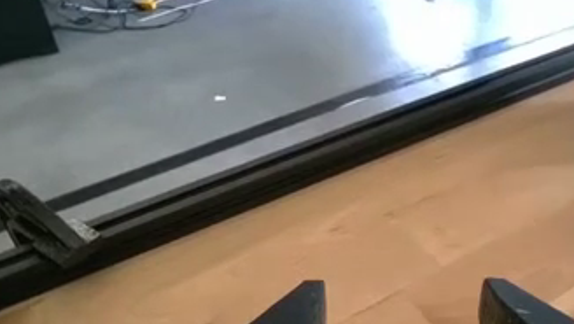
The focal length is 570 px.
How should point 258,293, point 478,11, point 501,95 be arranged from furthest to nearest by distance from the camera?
point 478,11 → point 501,95 → point 258,293

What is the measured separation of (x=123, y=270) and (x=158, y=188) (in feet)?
4.74

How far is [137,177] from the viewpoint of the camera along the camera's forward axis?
5.837 ft

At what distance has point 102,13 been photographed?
2.86m

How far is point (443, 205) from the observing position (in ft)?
1.09

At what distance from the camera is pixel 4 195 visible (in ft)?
1.06

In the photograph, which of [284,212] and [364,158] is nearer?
[284,212]

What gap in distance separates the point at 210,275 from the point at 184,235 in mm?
37

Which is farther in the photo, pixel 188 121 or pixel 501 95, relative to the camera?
pixel 188 121

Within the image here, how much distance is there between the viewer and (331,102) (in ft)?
6.75

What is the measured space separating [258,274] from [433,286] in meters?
0.09

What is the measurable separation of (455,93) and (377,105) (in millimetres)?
1630

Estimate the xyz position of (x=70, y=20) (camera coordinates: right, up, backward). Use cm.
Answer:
(-99.9, 65.5, -281.3)

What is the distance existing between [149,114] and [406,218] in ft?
6.07

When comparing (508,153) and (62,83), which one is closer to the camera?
(508,153)

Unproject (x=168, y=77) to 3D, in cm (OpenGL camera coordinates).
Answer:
(-45.3, 32.3, -230.4)

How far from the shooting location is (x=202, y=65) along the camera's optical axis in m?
2.37

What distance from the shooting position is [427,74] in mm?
2183

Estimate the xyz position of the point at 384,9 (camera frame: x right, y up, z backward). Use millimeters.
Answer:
(463, 711, -2693)

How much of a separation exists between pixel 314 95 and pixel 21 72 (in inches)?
47.80

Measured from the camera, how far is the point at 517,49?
2299mm

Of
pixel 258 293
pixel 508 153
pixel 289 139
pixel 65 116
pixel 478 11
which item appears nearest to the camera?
pixel 258 293

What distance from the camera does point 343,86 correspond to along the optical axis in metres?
2.15
